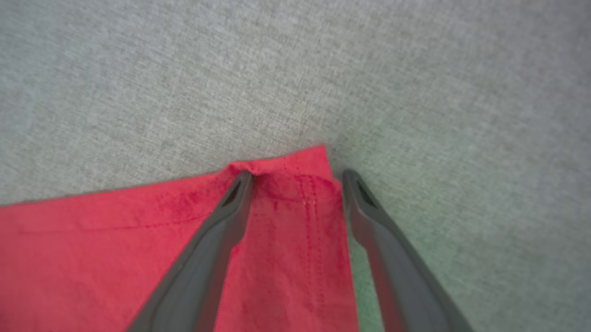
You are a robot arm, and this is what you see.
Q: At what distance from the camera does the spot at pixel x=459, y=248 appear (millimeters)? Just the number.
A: 89
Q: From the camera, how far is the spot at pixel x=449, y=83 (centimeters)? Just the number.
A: 8.3
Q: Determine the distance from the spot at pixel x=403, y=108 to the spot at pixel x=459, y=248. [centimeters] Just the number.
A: 6.1
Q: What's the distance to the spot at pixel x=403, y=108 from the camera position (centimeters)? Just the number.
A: 8.4
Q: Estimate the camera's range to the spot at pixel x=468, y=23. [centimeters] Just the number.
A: 8.1
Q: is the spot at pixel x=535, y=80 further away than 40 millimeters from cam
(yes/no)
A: Yes.
